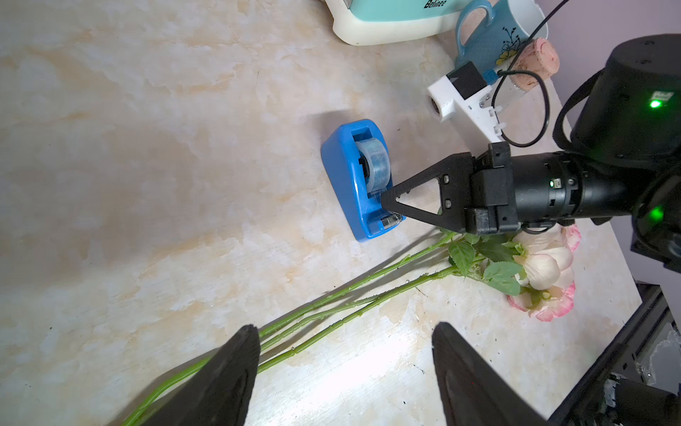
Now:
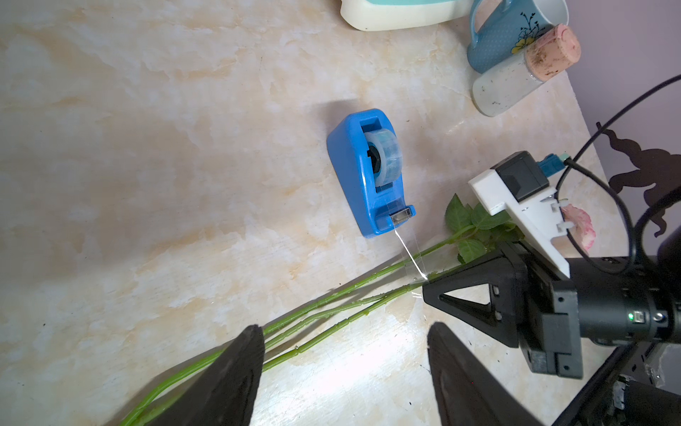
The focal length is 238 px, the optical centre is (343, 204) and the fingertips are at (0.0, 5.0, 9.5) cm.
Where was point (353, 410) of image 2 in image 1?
[348, 410]
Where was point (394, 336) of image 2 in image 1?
[388, 336]
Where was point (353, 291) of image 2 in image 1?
[347, 293]
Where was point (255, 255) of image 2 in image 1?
[252, 259]
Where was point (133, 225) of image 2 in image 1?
[135, 232]
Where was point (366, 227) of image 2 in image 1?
[359, 231]
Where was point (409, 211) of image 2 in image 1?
[400, 215]
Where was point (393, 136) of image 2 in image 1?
[382, 145]
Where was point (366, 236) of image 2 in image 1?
[360, 240]
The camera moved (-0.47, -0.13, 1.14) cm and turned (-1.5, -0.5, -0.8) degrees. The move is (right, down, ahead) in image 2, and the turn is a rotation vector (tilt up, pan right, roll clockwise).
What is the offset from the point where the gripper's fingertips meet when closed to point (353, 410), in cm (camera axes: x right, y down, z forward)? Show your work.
Match in image 1: (348, 410)
Lens distortion: small
Without the rotation = (348, 410) rotated by (1.5, 0.5, 0.8) degrees = (347, 399)
Disparity in y = 399 − 410 = -11 px
Pixels from centre = 399 − 204 = 195 px
Depth = (focal length × move down − pixels from centre × move ahead) / disparity = (238 × (-0.13) − 195 × 1.14) / (-11) = (-30.94 − 222.3) / (-11) = -253.24 / (-11) = 23.0 cm
Right of the camera ≈ 1.0 cm
Down from the camera ≈ 18.7 cm
From the fingertips = (right, down, depth) − fingertips = (1.0, 18.7, 23.0) − (0.0, 5.0, 9.5) = (1.0, 13.7, 13.5) cm
Is that point where the fingertips would close? no
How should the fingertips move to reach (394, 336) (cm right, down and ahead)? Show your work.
Match in image 1: (388, 336)
Lens distortion: small
Without the rotation = (388, 336) rotated by (1.5, 0.5, 0.8) degrees = (388, 329)
Disparity in y = 329 − 336 = -7 px, too small to triangulate
Estimated depth ≈ 25.4 cm
Right of the camera ≈ 5.4 cm
Down from the camera ≈ 13.2 cm
From the fingertips = (right, down, depth) − fingertips = (5.4, 13.2, 25.4) − (0.0, 5.0, 9.5) = (5.4, 8.2, 15.9) cm
Is that point where the fingertips would close? no
